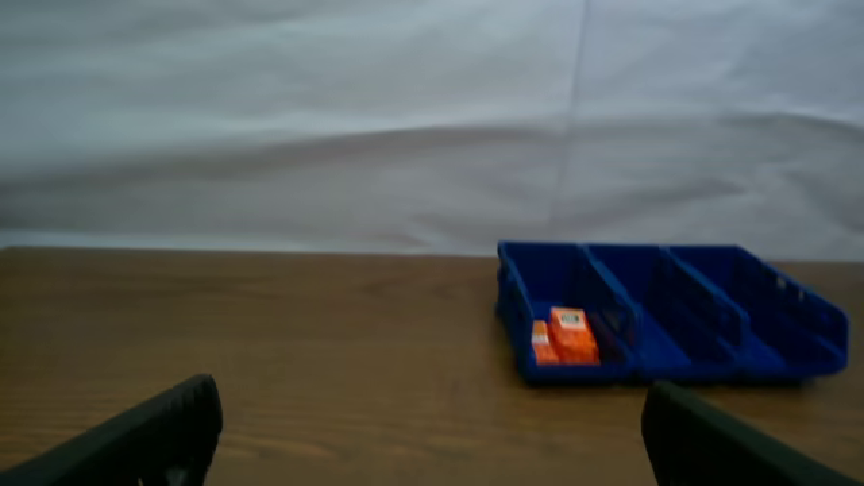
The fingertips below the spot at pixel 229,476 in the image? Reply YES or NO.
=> NO.
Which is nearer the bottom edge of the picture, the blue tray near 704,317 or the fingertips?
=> The fingertips are closer to the bottom edge than the blue tray near 704,317.
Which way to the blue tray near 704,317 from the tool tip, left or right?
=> Easy: right.
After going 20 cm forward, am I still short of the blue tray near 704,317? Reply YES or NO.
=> YES
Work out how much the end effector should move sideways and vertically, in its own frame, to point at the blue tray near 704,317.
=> It's 26.2 cm right and 18.6 cm down in the gripper's frame.
